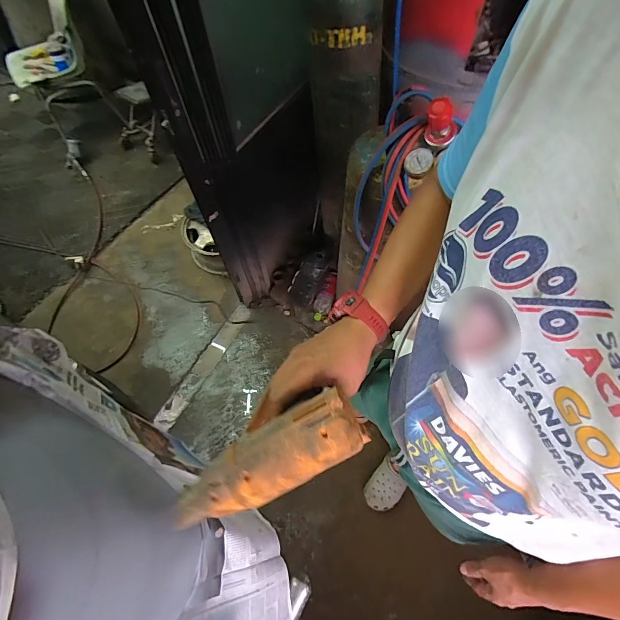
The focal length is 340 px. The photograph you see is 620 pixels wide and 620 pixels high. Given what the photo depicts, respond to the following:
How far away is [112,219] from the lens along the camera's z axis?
79.06 inches

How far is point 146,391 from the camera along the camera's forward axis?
1490 mm

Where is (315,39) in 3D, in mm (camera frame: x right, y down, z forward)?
(16, -834, 1062)

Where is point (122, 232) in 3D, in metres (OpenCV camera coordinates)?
(-1.051, -0.435, 1.937)

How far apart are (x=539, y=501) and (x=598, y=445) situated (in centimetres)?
10.7

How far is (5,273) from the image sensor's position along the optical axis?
1692 millimetres

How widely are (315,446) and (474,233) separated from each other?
246 mm

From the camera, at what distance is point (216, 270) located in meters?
1.76

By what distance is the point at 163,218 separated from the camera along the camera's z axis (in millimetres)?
1988

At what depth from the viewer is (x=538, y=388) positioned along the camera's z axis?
25.7 cm

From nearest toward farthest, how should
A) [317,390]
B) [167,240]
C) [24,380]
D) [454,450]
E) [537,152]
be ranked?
1. [537,152]
2. [454,450]
3. [317,390]
4. [24,380]
5. [167,240]

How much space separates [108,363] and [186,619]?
1327 mm

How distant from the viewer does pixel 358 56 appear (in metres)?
1.00

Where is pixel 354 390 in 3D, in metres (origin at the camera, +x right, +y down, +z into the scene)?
(0.054, 0.098, 0.418)

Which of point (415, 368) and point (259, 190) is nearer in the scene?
point (415, 368)

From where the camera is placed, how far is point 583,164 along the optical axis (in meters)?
0.21

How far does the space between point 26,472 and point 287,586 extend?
62.5 cm

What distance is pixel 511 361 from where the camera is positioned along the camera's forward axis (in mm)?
272

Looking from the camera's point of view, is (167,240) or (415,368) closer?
(415,368)

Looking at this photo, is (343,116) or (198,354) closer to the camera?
(343,116)

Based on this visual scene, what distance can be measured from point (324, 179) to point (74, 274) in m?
1.37

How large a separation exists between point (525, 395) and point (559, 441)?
0.04 metres

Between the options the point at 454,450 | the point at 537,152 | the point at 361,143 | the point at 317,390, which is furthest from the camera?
the point at 361,143
